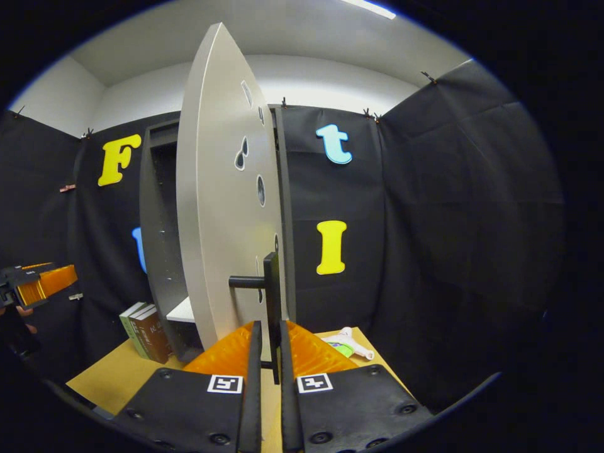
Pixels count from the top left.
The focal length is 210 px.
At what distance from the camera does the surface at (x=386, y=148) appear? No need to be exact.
roughly 943 mm
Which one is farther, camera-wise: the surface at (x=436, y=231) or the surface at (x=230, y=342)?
the surface at (x=436, y=231)
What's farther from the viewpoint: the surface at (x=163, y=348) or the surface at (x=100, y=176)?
the surface at (x=100, y=176)
